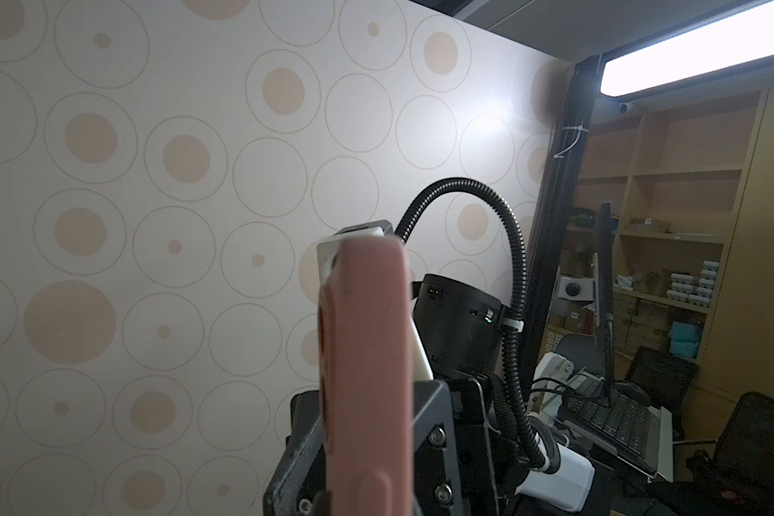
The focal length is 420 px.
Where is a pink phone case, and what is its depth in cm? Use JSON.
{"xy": [363, 295], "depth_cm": 6.4}
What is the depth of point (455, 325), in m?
0.28
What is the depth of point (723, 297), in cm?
291.8
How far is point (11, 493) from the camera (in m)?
0.56
